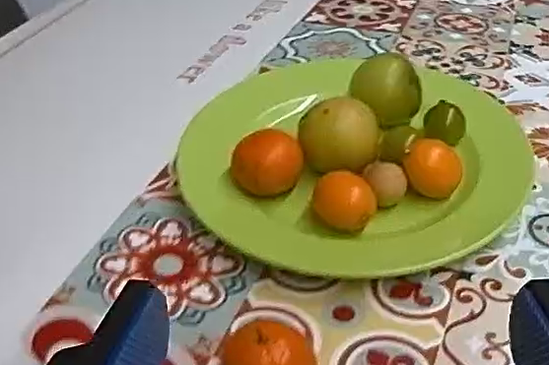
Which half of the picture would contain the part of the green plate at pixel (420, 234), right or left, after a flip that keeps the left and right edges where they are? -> right
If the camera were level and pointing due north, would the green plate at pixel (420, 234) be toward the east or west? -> east
